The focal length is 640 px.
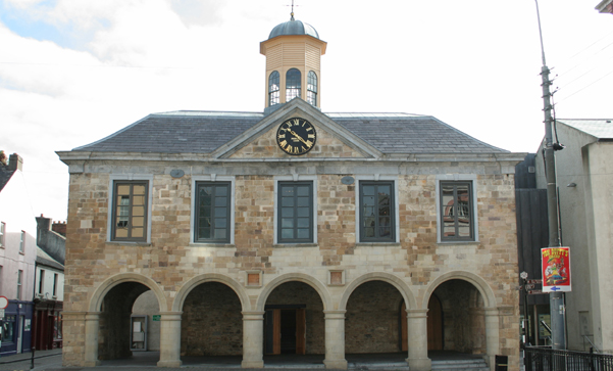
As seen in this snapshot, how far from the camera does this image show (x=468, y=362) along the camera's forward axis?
73.1 feet

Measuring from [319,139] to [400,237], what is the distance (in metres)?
4.49

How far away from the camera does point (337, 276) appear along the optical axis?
73.0 ft

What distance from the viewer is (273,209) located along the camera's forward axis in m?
22.6

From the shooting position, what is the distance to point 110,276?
21886mm

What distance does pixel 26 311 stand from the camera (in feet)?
116

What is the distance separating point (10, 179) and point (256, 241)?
1708 cm

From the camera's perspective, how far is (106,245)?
22045 millimetres

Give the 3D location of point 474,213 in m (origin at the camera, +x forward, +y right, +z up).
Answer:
(22.86, 5.99, -0.98)

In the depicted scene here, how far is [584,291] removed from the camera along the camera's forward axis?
27885mm

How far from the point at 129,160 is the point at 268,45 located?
9702mm

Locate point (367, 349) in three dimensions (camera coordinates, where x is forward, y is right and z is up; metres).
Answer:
(25.38, 2.43, -6.47)

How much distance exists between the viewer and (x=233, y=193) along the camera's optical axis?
74.1 feet

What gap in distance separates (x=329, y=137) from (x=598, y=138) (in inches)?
482

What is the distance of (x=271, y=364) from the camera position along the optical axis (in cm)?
2219

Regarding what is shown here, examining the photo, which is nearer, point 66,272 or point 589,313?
point 66,272

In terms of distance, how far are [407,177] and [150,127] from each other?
1002 centimetres

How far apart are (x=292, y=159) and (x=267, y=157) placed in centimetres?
88

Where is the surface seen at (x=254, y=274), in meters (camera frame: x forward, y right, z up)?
(22.17, -1.80, -3.08)

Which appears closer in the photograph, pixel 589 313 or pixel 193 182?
pixel 193 182
